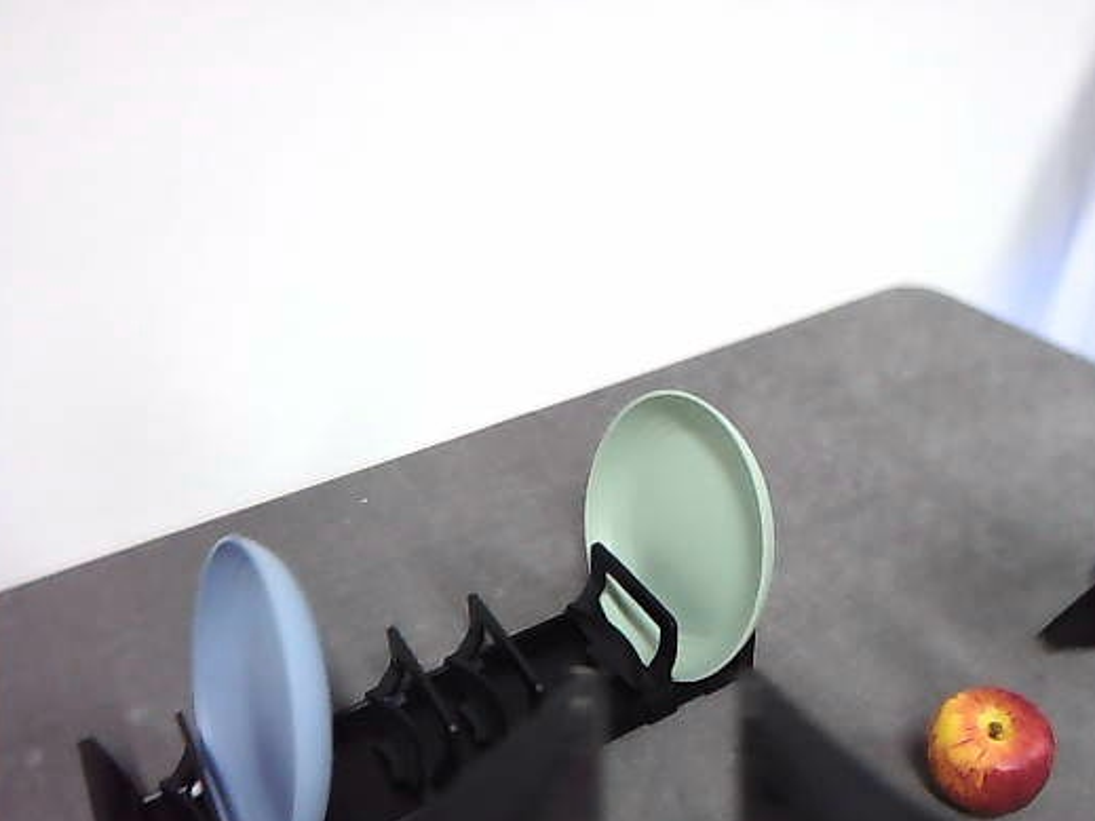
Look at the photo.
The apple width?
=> around 0.074 meters
